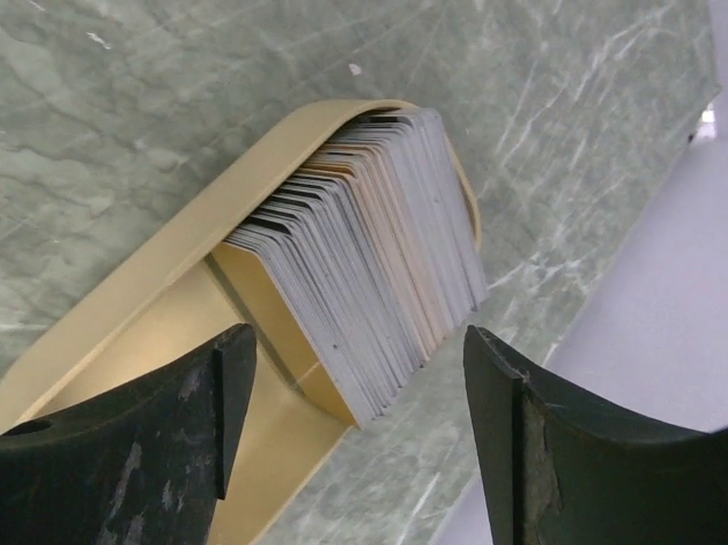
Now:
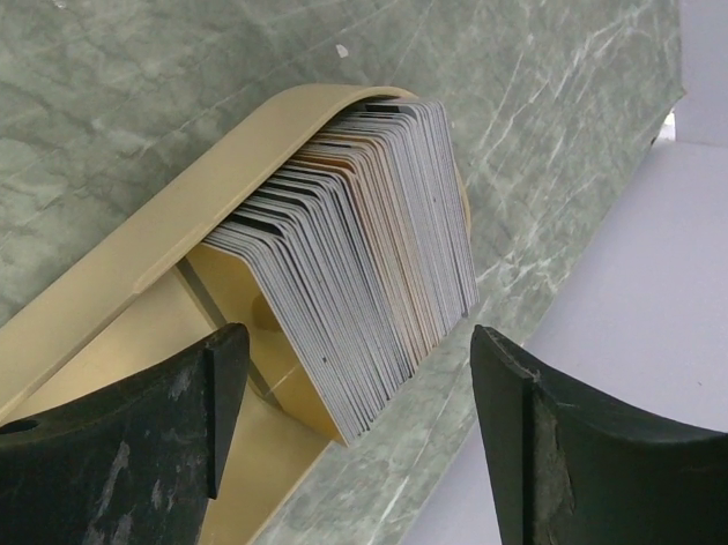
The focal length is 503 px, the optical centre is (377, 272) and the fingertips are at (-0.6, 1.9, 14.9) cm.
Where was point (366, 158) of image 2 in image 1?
[366, 164]
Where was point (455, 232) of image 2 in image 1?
[459, 229]
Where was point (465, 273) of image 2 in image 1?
[471, 267]
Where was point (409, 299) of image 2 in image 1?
[415, 292]
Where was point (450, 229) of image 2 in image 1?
[453, 226]
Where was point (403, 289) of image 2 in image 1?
[408, 282]
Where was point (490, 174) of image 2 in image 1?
[509, 178]
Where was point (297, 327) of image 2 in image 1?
[308, 316]
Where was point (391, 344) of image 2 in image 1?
[399, 334]
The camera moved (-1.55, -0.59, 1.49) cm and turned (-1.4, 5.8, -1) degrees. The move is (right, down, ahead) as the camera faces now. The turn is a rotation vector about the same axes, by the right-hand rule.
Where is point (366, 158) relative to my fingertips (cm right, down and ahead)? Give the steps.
In image 1: (366, 164)
Lens distortion: small
Without the rotation = (366, 164) rotated by (1.4, -5.8, 1) degrees = (317, 150)
Disparity in x = 317 − 366 = -49 px
Pixels from centre = 317 − 377 = -60 px
Depth = (focal length × move right − pixels from centre × move ahead) ÷ disparity = (503 × (-1.55) − (-60) × 1.49) ÷ (-49) = (-779.65 − (-89.4)) ÷ (-49) = -690.25 ÷ (-49) = 14.1 cm
Right of the camera = (x − centre x) × depth ÷ focal length = (366 − 377) × 14.1 ÷ 503 = -0.3 cm
Down from the camera = (y − centre y) × depth ÷ focal length = (158 − 272) × 14.1 ÷ 503 = -3.2 cm
From the fingertips = (right, down, depth) − fingertips = (-0.3, -3.2, 14.1) − (-0.6, 1.9, 14.9) = (0.3, -5.1, -0.8) cm
Would the fingertips close on that exact spot? no
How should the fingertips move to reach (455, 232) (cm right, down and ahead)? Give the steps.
In image 1: (459, 229)
Lens distortion: small
Without the rotation = (459, 229) rotated by (1.4, -5.8, 1) degrees = (408, 218)
Disparity in x = 408 − 455 = -47 px
Pixels from centre = 408 − 377 = 31 px
Depth = (focal length × move right − pixels from centre × move ahead) ÷ disparity = (503 × (-1.55) − 31 × 1.49) ÷ (-47) = (-779.65 − 46.19) ÷ (-47) = -825.84 ÷ (-47) = 17.6 cm
Right of the camera = (x − centre x) × depth ÷ focal length = (455 − 377) × 17.6 ÷ 503 = 2.7 cm
Down from the camera = (y − centre y) × depth ÷ focal length = (232 − 272) × 17.6 ÷ 503 = -1.4 cm
From the fingertips = (right, down, depth) − fingertips = (2.7, -1.4, 17.6) − (-0.6, 1.9, 14.9) = (3.3, -3.3, 2.7) cm
Would the fingertips close on that exact spot? no
